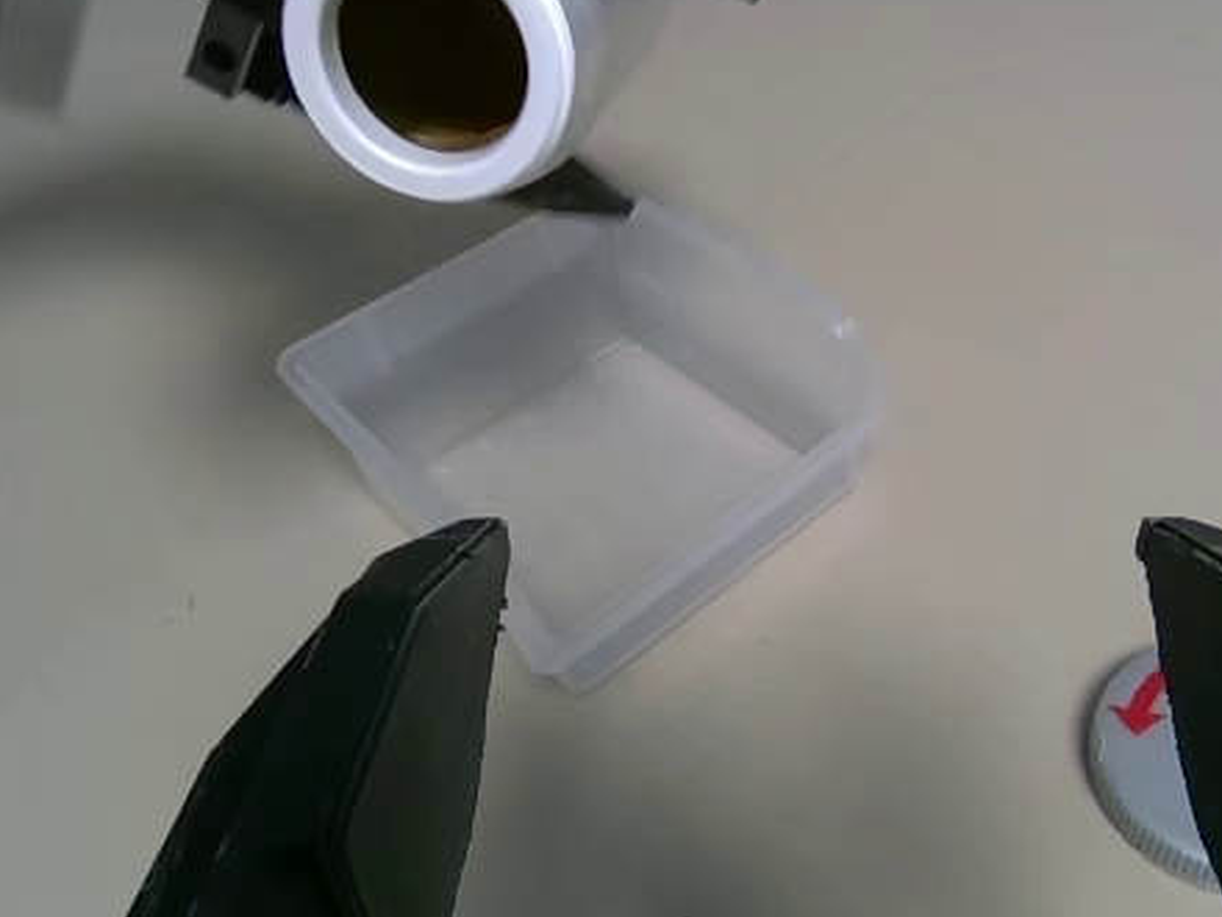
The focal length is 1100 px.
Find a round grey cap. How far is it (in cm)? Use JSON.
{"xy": [1145, 773], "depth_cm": 19.3}
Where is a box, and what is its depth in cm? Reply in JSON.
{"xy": [604, 426], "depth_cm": 28.6}
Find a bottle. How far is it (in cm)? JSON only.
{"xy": [431, 31], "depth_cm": 19.5}
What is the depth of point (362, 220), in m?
0.365
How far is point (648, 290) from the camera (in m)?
0.298
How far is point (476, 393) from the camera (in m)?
0.287
